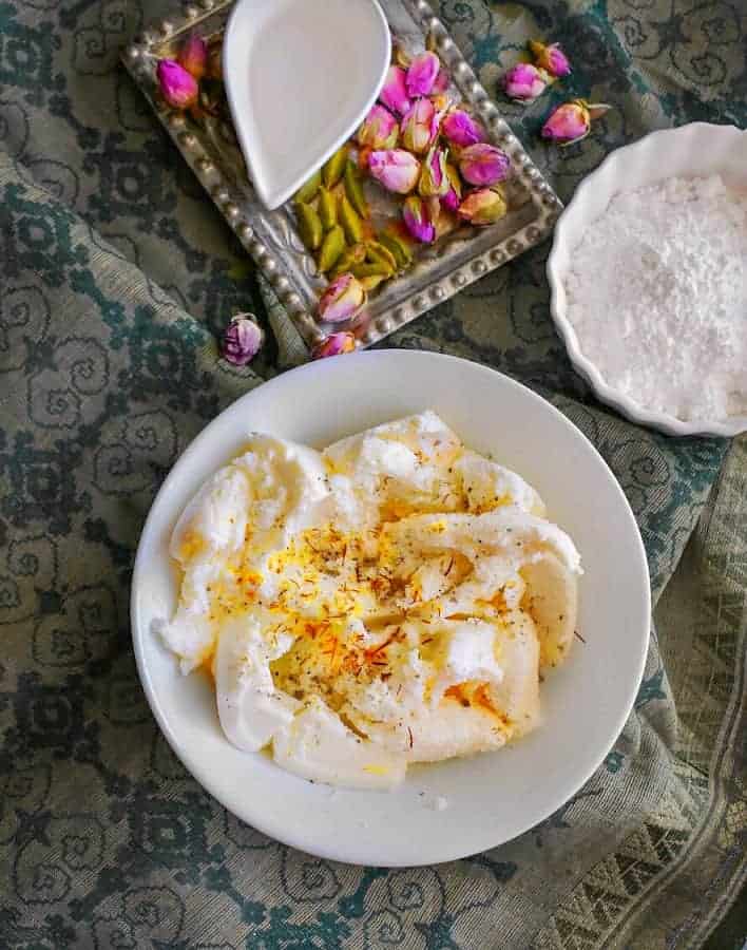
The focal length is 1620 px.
check: width of the white serving bowl at 567,688 < 7 centimetres? Return a boolean. false
How wide is the white dessert in bowl at 370,602, so I know how far to open the claw (cm)? 11.6 centimetres
What's the camera depth reading for the white dessert in bowl at 370,602 (cm)? 48.3 centimetres
The bowl rim at 341,847 — how wide is it in reality (cm)? 15.2 centimetres
Can you estimate how wide the pink rose bud at 572,121 actually is (cm)? 1.3 centimetres
What is the true length of the pink rose bud at 572,121, not its size in pixels (cm)? 2.4 centimetres
